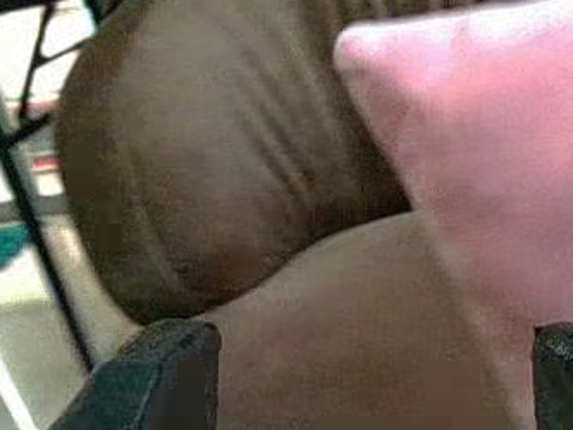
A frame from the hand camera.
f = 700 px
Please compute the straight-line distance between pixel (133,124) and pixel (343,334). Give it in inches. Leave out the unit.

10.9

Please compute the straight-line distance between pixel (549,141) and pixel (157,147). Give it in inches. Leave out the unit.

19.3

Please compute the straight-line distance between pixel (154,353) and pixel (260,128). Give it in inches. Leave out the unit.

26.7

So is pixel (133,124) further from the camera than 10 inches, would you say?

Yep

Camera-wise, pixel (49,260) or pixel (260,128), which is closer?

pixel (260,128)

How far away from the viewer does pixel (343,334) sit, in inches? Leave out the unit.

21.4

